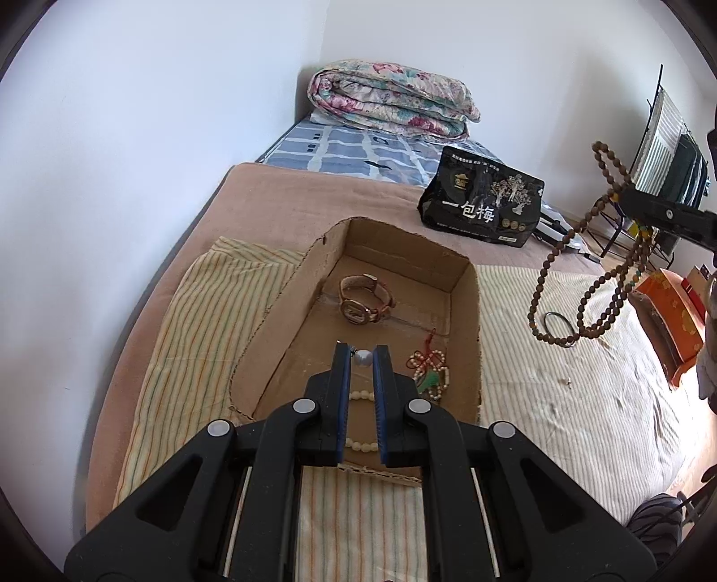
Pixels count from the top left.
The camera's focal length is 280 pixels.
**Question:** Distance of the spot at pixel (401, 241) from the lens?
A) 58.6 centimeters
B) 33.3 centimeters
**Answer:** B

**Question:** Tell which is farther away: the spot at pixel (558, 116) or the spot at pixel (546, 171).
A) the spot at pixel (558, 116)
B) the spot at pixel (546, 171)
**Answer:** B

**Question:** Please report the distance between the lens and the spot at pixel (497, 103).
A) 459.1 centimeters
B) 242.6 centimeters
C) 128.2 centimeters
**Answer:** C

